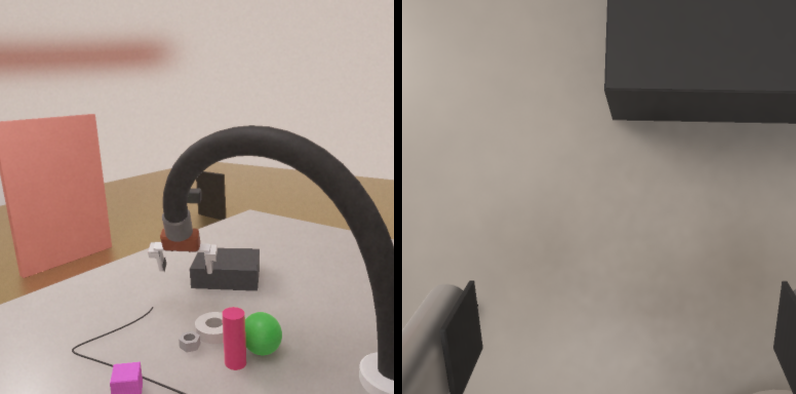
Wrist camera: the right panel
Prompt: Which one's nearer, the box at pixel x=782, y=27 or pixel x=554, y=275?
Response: The box at pixel x=782, y=27.

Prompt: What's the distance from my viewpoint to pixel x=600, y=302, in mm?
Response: 212 millimeters.

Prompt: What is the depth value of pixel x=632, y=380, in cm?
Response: 20.8 centimeters.

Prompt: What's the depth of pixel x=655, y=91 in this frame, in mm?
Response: 167 millimeters.

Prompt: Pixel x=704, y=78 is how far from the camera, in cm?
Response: 16.4 centimeters.

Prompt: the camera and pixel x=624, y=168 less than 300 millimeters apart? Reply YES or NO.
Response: YES.

